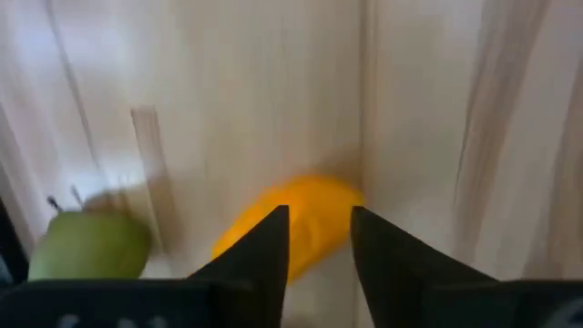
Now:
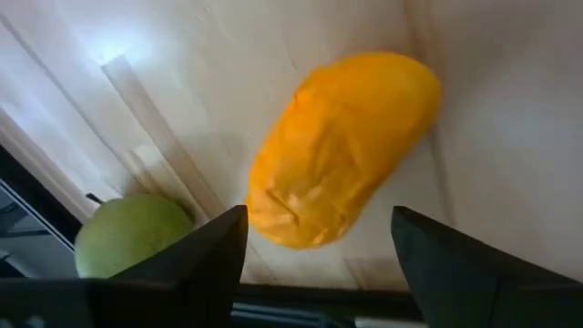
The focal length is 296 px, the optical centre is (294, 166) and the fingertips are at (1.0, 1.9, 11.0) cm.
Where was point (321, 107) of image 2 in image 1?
[301, 205]
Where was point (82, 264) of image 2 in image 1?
[36, 266]
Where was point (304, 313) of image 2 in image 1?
out of view
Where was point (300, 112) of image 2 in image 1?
[286, 200]
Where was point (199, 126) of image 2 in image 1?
[193, 169]
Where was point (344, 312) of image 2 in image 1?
out of view
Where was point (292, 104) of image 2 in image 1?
[283, 191]
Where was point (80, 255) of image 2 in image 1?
[39, 257]
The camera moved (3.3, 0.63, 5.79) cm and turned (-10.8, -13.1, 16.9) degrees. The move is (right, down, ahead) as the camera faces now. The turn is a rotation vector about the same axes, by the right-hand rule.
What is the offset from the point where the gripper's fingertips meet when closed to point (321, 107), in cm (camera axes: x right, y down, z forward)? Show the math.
In image 1: (301, 205)
Lens distortion: small
Without the rotation = (301, 205) rotated by (10.8, 13.1, -16.9) degrees = (372, 136)
Disparity in x = 372 - 321 = 51 px
Pixels from centre = 372 - 294 = 78 px
Depth = (focal length × move right - pixels from centre × move ahead) / disparity = (296 × 3.3 - 78 × 5.79) / 51 = (976.8 - 451.62) / 51 = 525.18 / 51 = 10.3 cm
Right of the camera = (x - centre x) × depth / focal length = (321 - 294) × 10.3 / 296 = 0.9 cm
Down from the camera = (y - centre y) × depth / focal length = (107 - 166) × 10.3 / 296 = -2.1 cm
Offset = (right, down, depth) - fingertips = (0.9, -2.1, 10.3) - (1.0, 1.9, 11.0) = (-0.1, -4.0, -0.7) cm
If I closed now, would that point be between the fingertips? no
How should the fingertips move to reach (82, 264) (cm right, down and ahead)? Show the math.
In image 1: (36, 266)
Lens distortion: small
Without the rotation = (36, 266) rotated by (10.8, 13.1, -16.9) degrees = (170, 246)
Disparity in x = 170 - 82 = 88 px
Pixels from centre = 170 - 294 = -124 px
Depth = (focal length × move right - pixels from centre × move ahead) / disparity = (296 × 3.3 - (-124) × 5.79) / 88 = (976.8 - (-717.96)) / 88 = 1694.76 / 88 = 19.3 cm
Right of the camera ≈ -14.0 cm
Down from the camera ≈ 6.5 cm
Offset = (right, down, depth) - fingertips = (-14.0, 6.5, 19.3) - (1.0, 1.9, 11.0) = (-15.0, 4.6, 8.3) cm
If I closed now, would that point be between the fingertips? no
